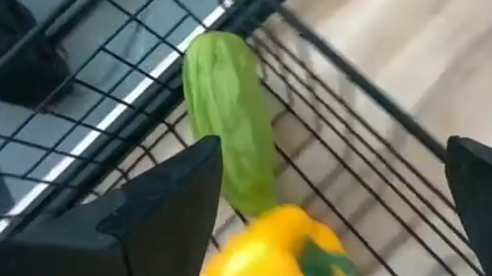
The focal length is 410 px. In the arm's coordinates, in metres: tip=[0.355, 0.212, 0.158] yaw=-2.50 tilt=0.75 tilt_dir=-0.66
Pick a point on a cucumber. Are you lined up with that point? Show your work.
Cucumber: at (229, 124)
Spot straight below the gripper: (378, 201)
Error right in the picture ≈ -0.084 m
Error up in the picture ≈ 0.044 m
Picture right, in the arm's axes = (cos(yaw), sin(yaw)) = (cos(-2.50), sin(-2.50)) = (-0.801, -0.598)
Picture up, in the arm's axes = (-sin(yaw), cos(yaw)) = (0.598, -0.801)
Move = error right · picture right + error up · picture up = -0.084 · (-0.801, -0.598) + 0.044 · (0.598, -0.801) = (0.094, 0.015) m
Target = tip + move = (0.355, 0.212) + (0.094, 0.015) = (0.449, 0.227) m
Length of the move = √(0.094² + 0.015²) = 0.095 m
Lined up (within 0.02 m)? 0.095 ≥ 0.02, so no
